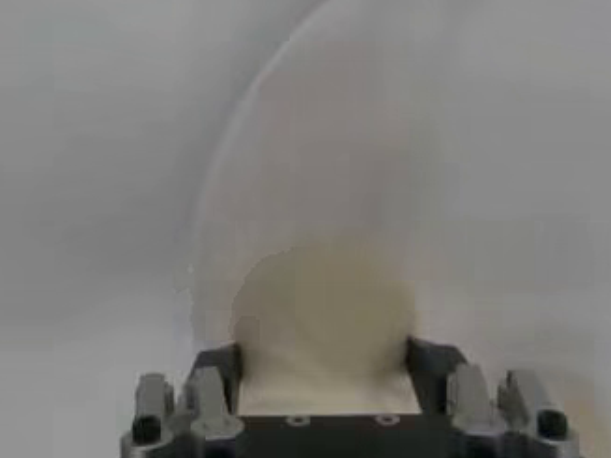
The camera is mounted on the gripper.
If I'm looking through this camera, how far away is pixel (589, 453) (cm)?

29.7

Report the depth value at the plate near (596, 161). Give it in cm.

28.5

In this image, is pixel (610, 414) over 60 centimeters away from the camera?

no

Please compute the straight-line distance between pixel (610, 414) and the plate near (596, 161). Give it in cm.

12.1

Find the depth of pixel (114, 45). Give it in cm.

26.5

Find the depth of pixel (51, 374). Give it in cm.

27.2

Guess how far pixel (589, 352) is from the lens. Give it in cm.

29.2

